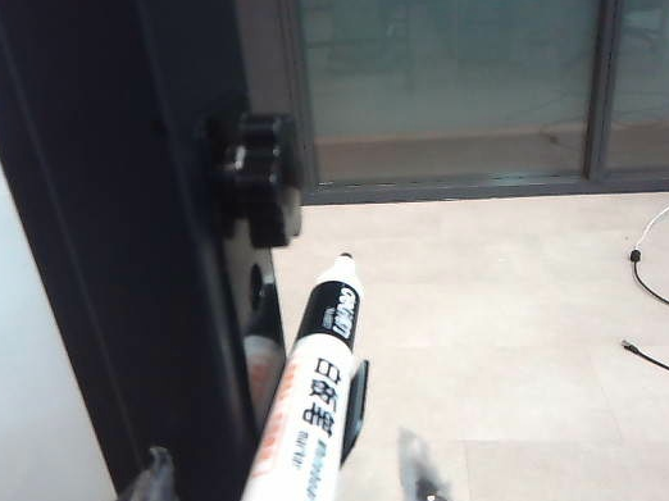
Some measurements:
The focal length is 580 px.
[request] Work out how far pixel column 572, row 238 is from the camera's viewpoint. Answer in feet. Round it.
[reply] about 6 feet
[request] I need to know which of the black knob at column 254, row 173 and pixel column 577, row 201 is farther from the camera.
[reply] pixel column 577, row 201
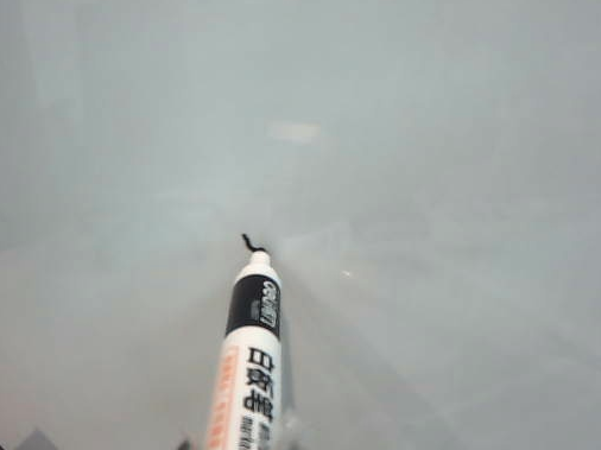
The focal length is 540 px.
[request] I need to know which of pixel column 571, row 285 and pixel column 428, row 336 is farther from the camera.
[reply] pixel column 428, row 336
